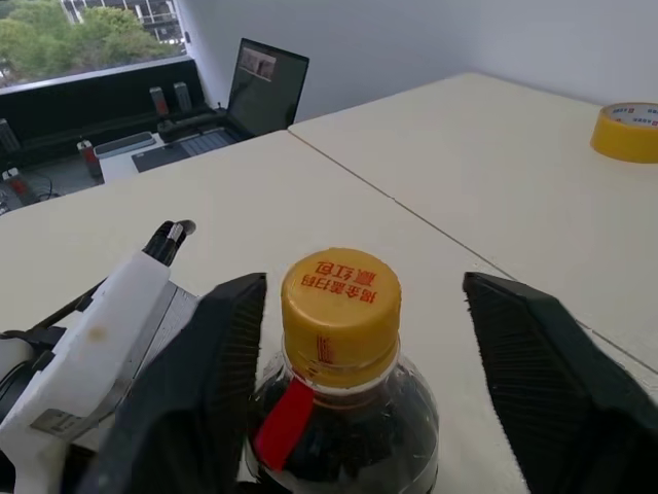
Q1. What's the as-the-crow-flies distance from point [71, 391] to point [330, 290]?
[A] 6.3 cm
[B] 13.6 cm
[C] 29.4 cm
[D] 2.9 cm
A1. A

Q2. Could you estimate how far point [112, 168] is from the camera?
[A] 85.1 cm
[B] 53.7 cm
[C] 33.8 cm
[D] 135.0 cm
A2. A

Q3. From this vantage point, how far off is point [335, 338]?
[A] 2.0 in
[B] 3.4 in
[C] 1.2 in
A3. B

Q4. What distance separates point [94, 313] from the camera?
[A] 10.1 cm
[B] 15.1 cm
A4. A

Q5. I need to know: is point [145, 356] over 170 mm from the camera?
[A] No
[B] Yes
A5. A

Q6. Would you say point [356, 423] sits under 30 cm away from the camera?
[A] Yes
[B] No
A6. A

